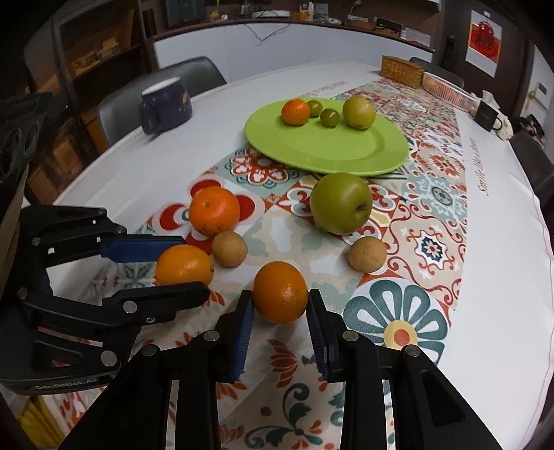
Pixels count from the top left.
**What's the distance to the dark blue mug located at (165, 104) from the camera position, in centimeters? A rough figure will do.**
27 cm

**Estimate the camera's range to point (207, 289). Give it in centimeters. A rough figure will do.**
11 cm

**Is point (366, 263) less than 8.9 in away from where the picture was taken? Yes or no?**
Yes

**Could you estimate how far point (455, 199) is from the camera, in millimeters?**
198 mm

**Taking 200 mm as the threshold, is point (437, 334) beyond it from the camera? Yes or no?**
No

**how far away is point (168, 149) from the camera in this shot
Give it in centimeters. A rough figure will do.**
27 cm

